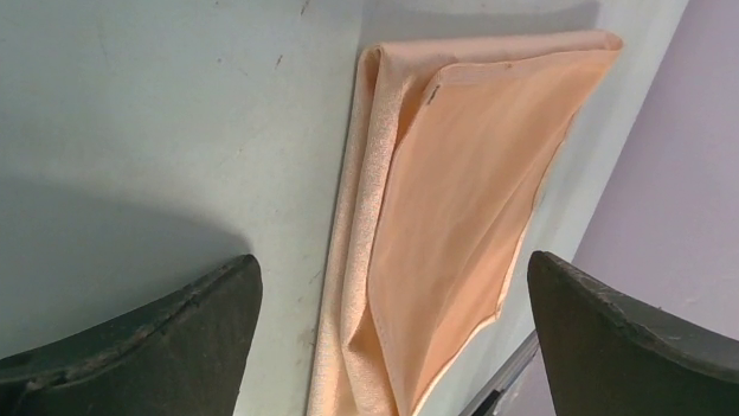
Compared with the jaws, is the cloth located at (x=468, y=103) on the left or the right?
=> Right.
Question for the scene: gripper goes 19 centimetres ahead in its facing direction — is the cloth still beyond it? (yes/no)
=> No.
